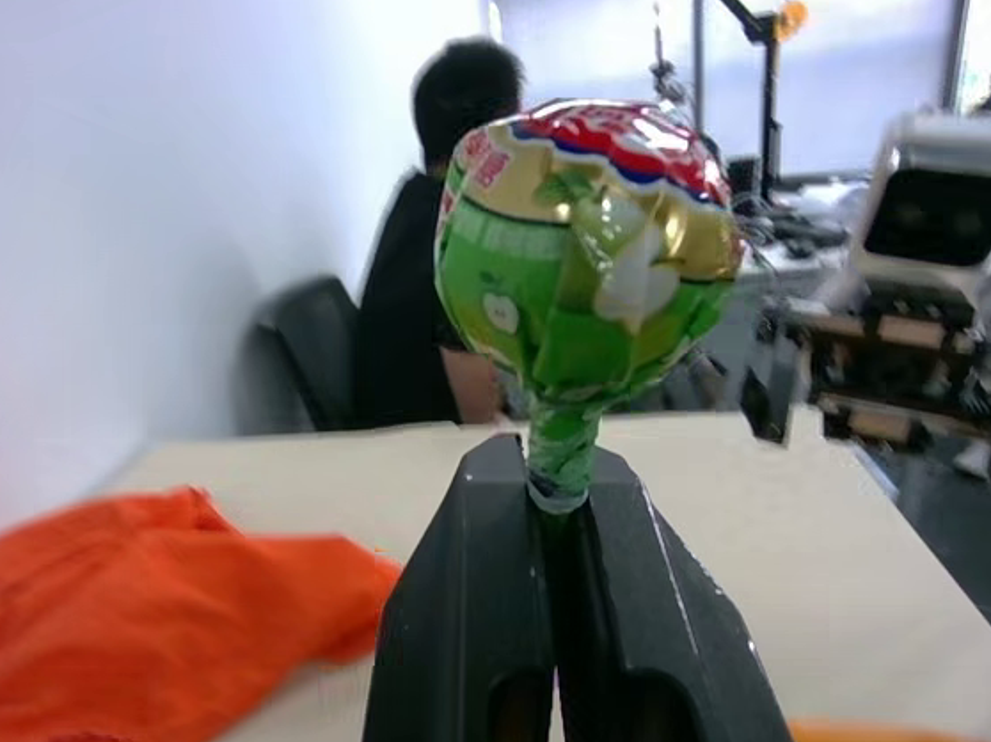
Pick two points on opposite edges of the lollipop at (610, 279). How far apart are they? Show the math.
Physical span ≈ 3.0 cm
Opposite edges: (468, 345), (734, 222)
Span in pixels = √((734 - 468)² + (345 - 222)²) = 293 px
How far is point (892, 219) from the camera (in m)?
0.25
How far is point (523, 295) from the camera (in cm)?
6.8
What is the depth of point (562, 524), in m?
0.08
